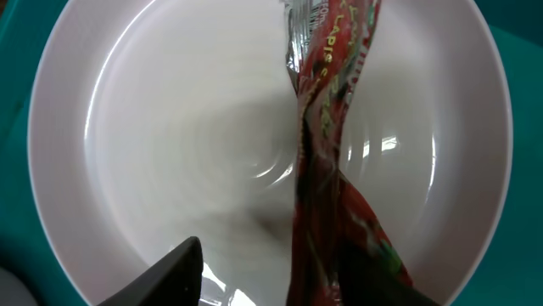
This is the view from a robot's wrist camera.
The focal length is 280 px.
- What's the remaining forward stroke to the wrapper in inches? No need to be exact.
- 1 inch
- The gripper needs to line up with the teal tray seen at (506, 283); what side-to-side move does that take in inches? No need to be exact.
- 4 inches to the right
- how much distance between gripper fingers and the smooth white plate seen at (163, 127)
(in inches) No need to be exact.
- 3 inches
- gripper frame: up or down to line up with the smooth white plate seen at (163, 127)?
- up
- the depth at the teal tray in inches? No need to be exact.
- 4 inches
